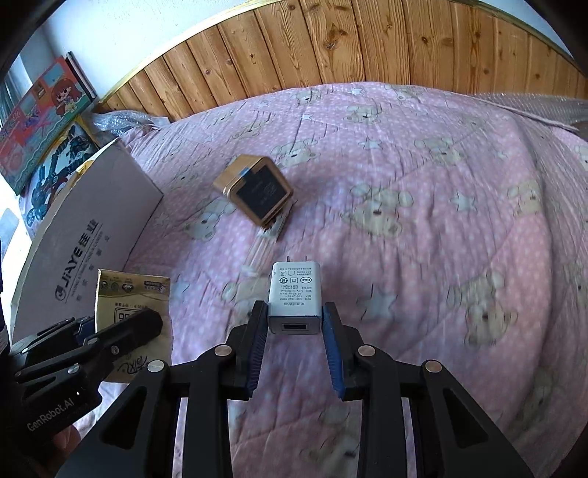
Which object, pixel (419, 391) or pixel (339, 241), has more distance to the camera?
Options: pixel (339, 241) | pixel (419, 391)
Answer: pixel (339, 241)
Pixel (165, 356) or pixel (182, 213), farther from camera?
Options: pixel (182, 213) | pixel (165, 356)
Answer: pixel (182, 213)
Is pixel (167, 242) in front of pixel (462, 370), as seen from the camera?
Options: No | Yes
Answer: No
